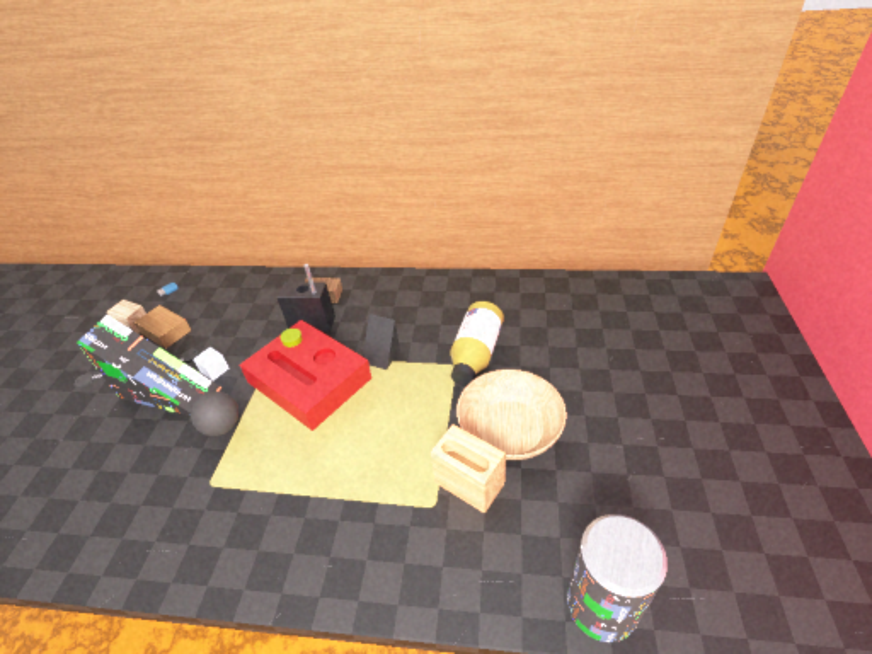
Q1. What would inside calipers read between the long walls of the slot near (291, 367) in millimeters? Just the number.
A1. 18

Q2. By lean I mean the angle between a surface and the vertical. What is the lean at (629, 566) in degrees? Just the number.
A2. 90

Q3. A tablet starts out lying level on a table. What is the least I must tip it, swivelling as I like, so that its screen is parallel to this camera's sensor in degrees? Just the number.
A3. 47

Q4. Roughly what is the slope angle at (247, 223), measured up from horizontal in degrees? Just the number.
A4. 90

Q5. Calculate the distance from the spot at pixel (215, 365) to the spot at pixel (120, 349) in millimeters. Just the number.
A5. 119

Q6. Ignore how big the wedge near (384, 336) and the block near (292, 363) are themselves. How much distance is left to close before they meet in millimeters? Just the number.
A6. 12

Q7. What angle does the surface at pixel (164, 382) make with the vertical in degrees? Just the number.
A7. 51

